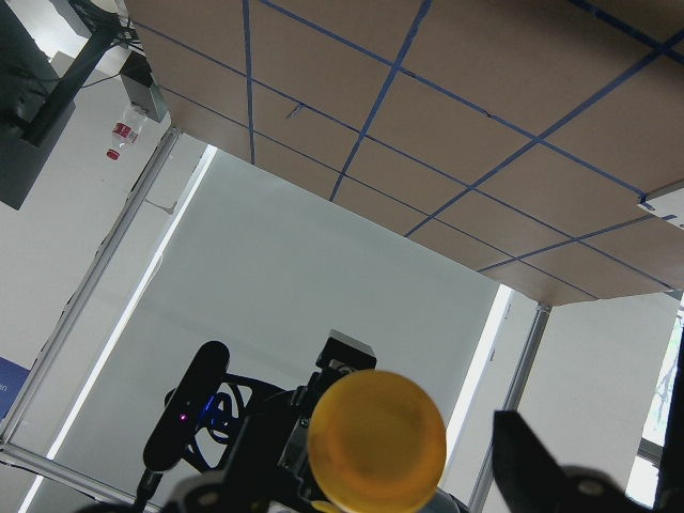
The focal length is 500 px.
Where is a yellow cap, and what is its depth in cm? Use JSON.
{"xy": [376, 428], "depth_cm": 19.3}
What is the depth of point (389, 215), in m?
1.326
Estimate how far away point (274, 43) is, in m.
0.796
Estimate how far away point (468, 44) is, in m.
0.623
